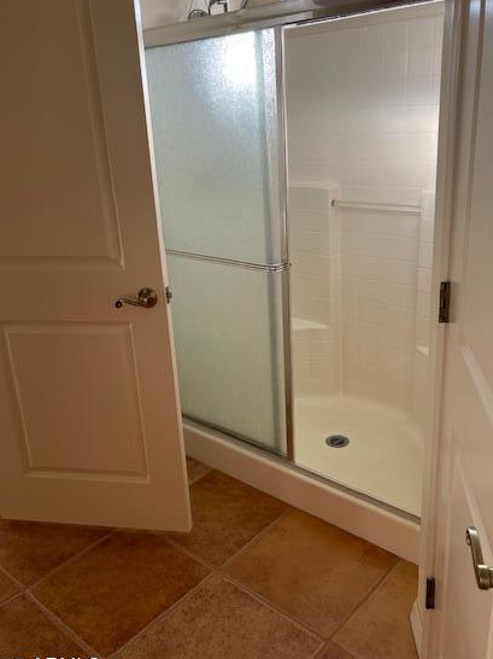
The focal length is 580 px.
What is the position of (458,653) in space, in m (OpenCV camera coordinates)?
(0.42, 0.64, 1.14)

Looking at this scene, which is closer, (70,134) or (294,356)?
(70,134)

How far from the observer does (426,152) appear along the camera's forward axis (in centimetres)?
255

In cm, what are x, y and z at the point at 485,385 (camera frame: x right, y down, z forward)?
(37, 9, 89)

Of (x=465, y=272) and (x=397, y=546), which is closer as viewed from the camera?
(x=465, y=272)

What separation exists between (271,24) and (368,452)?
173 centimetres

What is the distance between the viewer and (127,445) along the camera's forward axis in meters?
2.04

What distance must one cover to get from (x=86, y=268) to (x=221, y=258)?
596mm

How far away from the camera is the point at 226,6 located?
8.01ft

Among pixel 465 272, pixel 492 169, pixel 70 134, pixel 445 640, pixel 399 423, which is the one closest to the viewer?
pixel 492 169

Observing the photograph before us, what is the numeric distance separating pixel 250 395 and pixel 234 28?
136 cm

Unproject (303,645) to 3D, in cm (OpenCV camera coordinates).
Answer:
(16, 90, 167)

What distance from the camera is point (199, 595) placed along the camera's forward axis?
6.16 feet

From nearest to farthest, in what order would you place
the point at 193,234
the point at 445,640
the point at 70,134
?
1. the point at 445,640
2. the point at 70,134
3. the point at 193,234

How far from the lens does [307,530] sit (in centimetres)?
212

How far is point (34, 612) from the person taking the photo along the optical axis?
1.84 meters

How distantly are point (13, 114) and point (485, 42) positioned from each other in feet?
4.40

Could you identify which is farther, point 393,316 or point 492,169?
point 393,316

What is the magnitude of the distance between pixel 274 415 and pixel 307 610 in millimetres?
736

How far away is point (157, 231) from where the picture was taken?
1.74 meters

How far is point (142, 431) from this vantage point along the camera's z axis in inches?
79.0

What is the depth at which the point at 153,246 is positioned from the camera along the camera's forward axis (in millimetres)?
1756

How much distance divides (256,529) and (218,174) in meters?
1.33
